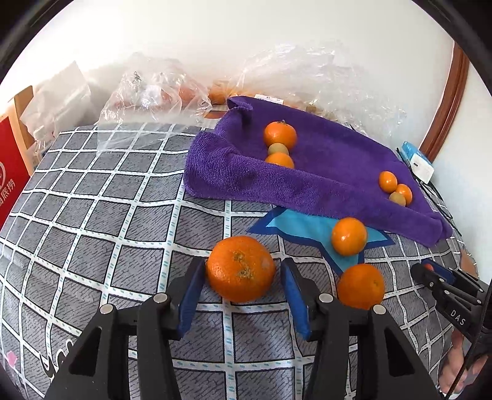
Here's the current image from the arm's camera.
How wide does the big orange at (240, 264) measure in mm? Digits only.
39

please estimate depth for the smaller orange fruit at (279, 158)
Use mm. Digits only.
168

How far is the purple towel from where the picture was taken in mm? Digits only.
246

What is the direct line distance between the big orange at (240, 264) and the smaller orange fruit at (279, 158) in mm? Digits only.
109

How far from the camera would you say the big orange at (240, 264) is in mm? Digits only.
100

